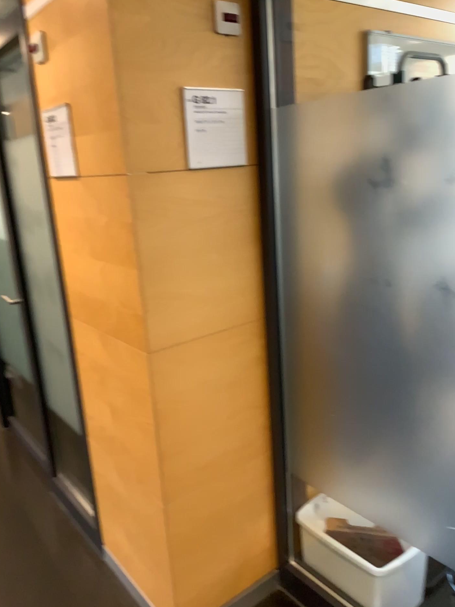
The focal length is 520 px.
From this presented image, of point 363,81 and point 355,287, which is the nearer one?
point 355,287

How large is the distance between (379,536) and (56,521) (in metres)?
1.50

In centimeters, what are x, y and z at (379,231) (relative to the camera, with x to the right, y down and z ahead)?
(39, -18, 133)

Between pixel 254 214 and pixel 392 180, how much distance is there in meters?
0.47

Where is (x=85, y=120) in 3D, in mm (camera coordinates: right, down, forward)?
(-397, -510, 1436)

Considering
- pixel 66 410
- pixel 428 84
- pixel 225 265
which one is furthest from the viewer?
pixel 66 410

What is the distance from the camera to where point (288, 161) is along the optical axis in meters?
1.59

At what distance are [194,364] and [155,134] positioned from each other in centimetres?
68

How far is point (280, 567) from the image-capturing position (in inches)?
79.7

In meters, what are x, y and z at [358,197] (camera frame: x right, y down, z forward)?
(0.35, -0.29, 1.40)

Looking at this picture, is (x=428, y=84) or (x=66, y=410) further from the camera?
(x=66, y=410)

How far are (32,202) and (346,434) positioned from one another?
5.44 ft

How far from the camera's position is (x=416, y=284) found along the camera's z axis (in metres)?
1.27

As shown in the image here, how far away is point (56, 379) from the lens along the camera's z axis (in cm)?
221

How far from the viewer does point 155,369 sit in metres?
1.54

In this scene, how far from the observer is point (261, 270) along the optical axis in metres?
1.67

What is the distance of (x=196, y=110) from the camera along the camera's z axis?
4.68 feet

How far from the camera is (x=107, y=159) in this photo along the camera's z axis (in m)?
1.46

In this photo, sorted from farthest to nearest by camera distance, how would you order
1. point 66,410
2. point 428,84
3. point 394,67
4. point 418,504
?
point 66,410 > point 394,67 > point 418,504 > point 428,84

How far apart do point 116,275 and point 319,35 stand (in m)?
1.03

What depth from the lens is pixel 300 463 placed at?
6.02 ft

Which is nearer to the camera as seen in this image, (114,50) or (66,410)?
(114,50)

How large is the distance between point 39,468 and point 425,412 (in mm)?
2329
